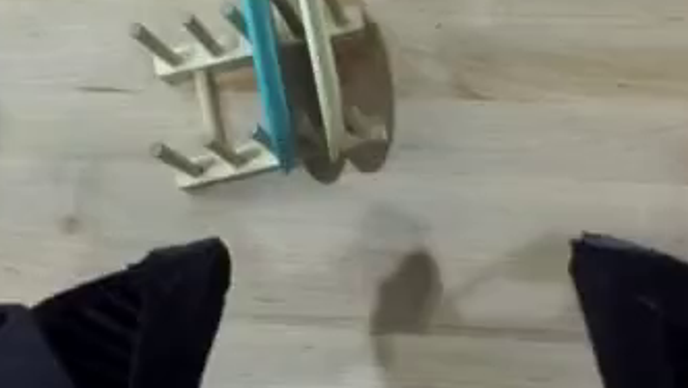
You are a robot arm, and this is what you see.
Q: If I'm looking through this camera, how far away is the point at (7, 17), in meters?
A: 0.497 m.
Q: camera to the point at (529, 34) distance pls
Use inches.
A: 17.4 in.
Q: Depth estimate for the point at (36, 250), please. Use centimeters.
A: 47.3 cm.
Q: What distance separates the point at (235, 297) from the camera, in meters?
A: 0.449 m.
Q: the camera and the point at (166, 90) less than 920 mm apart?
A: Yes.
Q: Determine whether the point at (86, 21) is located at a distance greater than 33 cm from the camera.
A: Yes.
